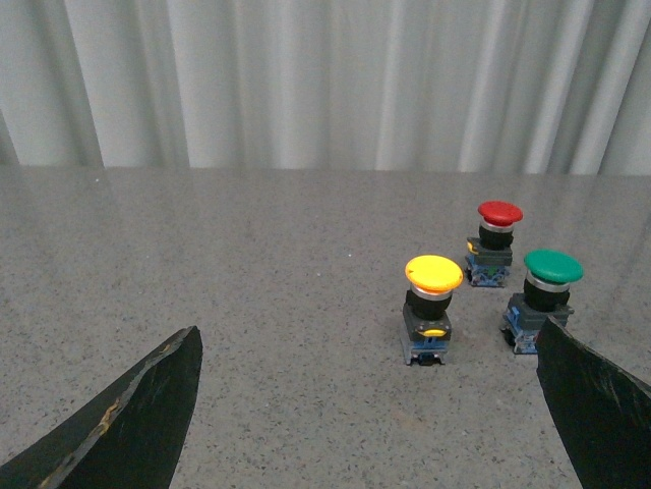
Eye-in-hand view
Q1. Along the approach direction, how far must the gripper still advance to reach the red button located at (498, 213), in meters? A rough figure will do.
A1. Approximately 0.25 m.

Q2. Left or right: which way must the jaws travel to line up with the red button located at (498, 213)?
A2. The answer is right.

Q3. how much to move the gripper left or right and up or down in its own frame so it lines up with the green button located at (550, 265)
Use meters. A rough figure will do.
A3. Aligning the claw with the green button located at (550, 265) in the gripper frame takes 0.15 m right and 0.08 m down.

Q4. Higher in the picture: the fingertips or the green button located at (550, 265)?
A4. In the picture, the green button located at (550, 265) appears higher than the fingertips.

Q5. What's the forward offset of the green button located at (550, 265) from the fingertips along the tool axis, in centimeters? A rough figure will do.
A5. Close to 17 cm.

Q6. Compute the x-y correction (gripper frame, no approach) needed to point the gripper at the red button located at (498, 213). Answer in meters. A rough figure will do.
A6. To center the red button located at (498, 213) on the tool axis, the gripper moves 0.14 m right and 0.08 m down.

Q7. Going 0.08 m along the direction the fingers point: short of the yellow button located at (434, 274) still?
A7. yep

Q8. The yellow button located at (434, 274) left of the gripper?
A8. nope

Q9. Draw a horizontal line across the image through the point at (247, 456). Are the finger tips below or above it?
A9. The finger tips appear above the point at (247, 456) in the image.

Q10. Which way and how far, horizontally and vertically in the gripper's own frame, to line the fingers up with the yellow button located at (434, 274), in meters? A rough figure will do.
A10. Move the gripper 0.07 m right and 0.08 m down.

